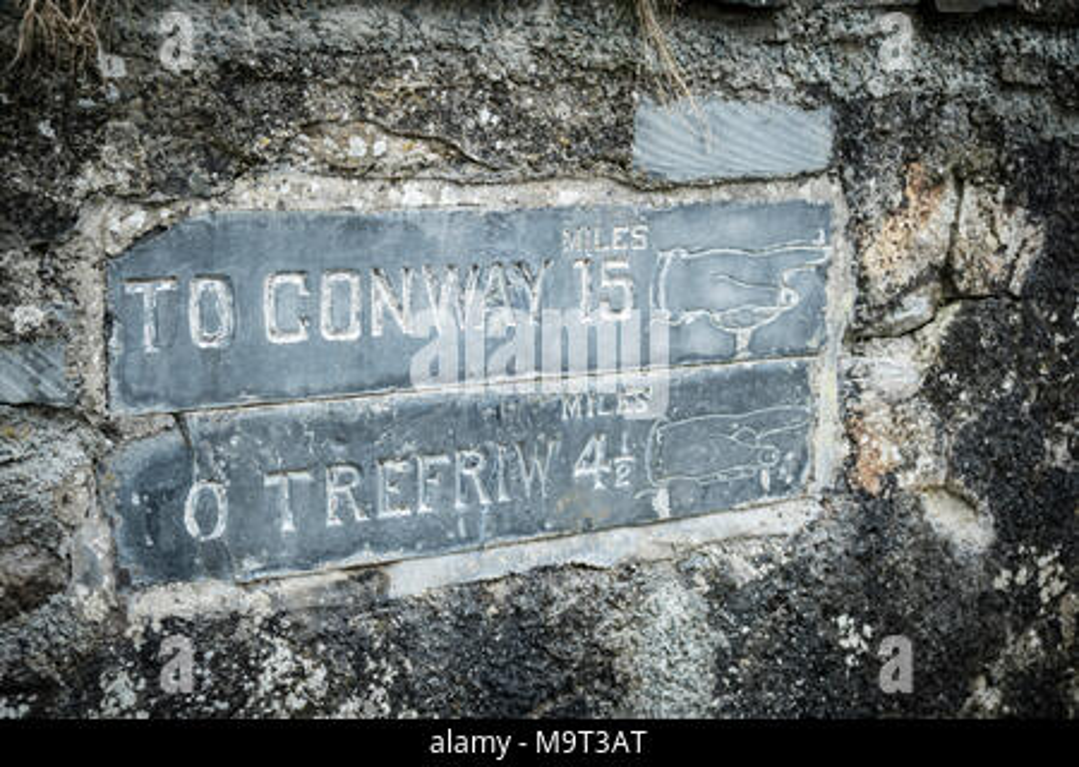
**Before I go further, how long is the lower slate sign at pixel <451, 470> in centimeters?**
73 centimeters

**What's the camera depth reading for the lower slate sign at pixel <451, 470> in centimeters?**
182 centimeters

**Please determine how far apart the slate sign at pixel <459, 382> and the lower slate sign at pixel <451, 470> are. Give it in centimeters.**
9 centimeters

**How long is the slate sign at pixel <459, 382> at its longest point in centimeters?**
73 centimeters

